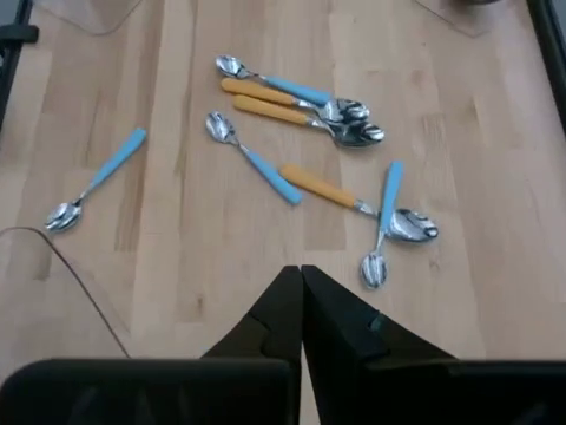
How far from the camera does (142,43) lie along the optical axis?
508 mm

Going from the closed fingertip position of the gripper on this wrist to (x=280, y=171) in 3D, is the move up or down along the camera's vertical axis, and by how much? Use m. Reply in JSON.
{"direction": "up", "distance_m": 0.068}

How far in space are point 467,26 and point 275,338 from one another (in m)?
0.638

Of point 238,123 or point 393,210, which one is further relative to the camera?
point 238,123

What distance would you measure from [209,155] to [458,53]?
0.379 m

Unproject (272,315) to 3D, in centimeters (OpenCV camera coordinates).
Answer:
(-0.2, 2.0, 7.3)

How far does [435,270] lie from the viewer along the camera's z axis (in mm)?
438

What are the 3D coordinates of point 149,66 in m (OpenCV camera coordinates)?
(-0.179, -0.194, 0.497)

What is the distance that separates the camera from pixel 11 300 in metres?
0.384

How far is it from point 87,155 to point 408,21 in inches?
18.86

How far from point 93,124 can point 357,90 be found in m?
0.343

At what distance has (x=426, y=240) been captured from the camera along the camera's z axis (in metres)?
0.431

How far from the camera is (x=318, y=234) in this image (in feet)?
1.444

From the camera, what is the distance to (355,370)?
0.199 feet

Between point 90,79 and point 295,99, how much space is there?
0.884ft

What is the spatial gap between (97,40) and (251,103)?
0.771 ft

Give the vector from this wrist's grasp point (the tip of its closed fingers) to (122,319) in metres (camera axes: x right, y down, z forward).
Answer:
(-0.174, 0.093, 0.280)

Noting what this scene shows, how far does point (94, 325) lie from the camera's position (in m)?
0.385

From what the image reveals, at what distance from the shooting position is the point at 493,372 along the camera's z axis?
3.5cm

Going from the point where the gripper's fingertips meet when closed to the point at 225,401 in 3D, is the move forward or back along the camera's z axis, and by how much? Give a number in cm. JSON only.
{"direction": "back", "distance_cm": 7.4}

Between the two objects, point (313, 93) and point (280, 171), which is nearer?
point (280, 171)

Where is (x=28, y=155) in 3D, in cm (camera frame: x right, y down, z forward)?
(-30.8, -6.9, 44.0)

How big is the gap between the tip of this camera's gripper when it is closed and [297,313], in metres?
0.035

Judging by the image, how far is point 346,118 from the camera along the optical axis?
0.474 meters

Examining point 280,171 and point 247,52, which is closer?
point 280,171
